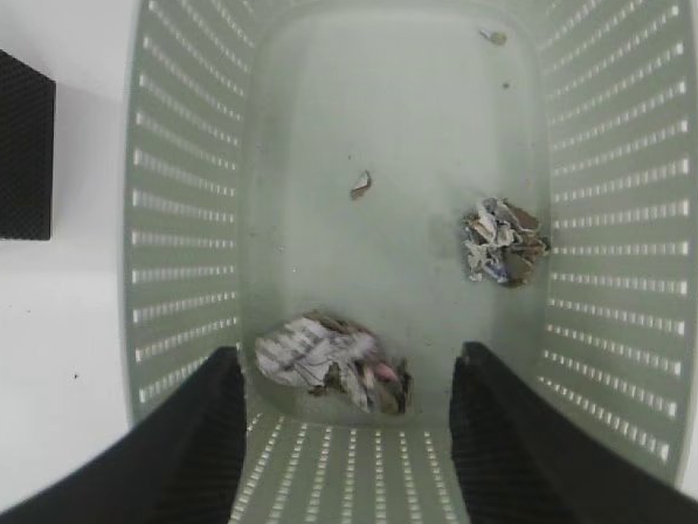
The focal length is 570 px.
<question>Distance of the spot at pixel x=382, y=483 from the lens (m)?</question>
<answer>Approx. 0.200 m.</answer>
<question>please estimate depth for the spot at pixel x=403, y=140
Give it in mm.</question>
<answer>Approx. 248 mm.</answer>
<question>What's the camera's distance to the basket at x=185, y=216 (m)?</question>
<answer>Approx. 0.197 m.</answer>
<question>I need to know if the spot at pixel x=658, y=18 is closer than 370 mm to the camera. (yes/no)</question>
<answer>Yes.</answer>
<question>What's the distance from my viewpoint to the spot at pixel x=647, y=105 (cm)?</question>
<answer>Approx. 18.0 cm.</answer>
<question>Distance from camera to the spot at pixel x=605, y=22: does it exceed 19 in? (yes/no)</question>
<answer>No.</answer>
